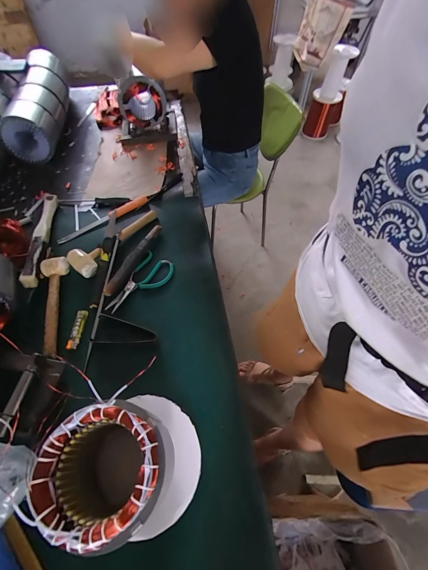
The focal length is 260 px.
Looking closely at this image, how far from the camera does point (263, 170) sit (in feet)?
4.55

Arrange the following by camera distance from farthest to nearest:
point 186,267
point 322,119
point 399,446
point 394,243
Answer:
point 322,119, point 186,267, point 399,446, point 394,243

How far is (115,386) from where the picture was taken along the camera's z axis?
0.53 m

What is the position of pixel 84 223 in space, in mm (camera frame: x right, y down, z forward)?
(-379, -179, 756)

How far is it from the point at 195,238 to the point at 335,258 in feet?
1.66

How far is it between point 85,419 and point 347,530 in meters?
0.76

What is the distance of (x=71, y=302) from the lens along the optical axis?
0.60 metres

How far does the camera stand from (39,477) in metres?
0.29

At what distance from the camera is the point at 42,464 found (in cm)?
29.8

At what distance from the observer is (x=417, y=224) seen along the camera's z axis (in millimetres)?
173

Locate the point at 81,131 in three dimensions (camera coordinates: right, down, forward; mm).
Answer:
(-571, -659, 1113)

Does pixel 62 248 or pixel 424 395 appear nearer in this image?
pixel 424 395

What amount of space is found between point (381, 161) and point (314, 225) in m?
1.63

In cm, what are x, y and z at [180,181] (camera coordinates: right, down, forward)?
(-11.1, -34.3, 86.8)

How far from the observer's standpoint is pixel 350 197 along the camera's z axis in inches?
8.89

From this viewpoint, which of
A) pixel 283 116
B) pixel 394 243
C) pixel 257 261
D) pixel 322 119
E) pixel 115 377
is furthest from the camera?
pixel 322 119

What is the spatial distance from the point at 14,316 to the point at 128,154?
2.359 ft

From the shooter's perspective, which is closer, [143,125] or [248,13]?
[248,13]

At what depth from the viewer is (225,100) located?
3.458 ft

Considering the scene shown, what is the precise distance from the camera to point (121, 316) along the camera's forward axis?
0.58 metres

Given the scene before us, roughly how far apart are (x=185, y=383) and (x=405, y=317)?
1.528 feet

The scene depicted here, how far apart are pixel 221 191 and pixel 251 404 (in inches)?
40.00

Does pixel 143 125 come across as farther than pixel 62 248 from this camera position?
Yes
